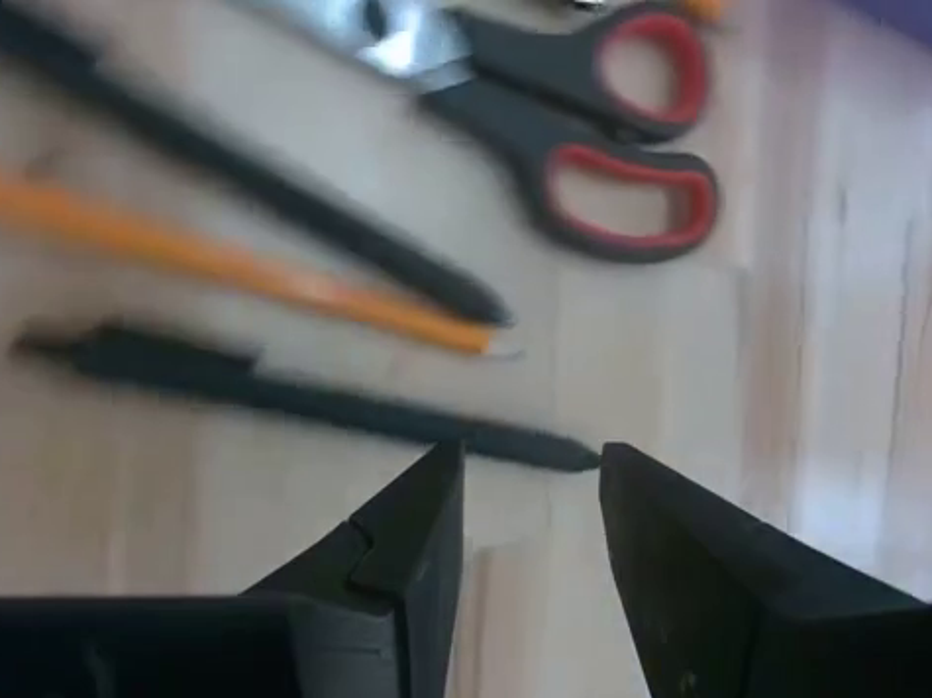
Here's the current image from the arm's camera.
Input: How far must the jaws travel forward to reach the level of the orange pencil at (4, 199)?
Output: Around 16 mm
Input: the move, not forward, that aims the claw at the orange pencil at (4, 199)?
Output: Left by 92 mm, then up by 43 mm
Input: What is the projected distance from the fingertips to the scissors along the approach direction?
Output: Around 73 mm
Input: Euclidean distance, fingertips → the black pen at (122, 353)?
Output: Around 80 mm
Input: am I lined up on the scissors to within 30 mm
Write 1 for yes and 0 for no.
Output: 0
